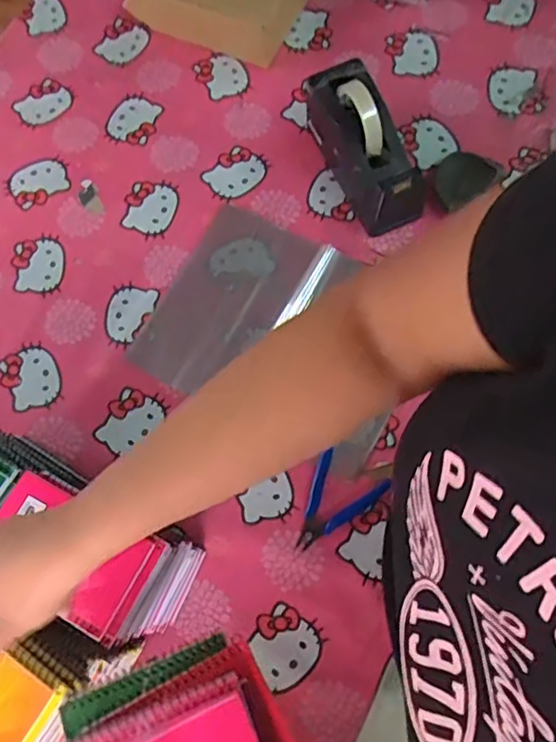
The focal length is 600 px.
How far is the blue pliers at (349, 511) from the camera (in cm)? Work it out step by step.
Opposite edges: (297, 545), (390, 479)
True size across the view ≈ 12.7 cm
Size in the image = √((390 − 297)² + (545 − 479)²) = 114 px
Depth = focal length × true size ÷ size in the image = 600 × 12.7 ÷ 114 = 66.8 cm
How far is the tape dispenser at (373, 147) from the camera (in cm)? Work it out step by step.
Opposite edges: (323, 70), (403, 225)
True size across the view ≈ 22.3 cm
Size in the image = √((403 − 323)² + (225 − 70)²) = 174 px
Depth = focal length × true size ÷ size in the image = 600 × 22.3 ÷ 174 = 76.9 cm
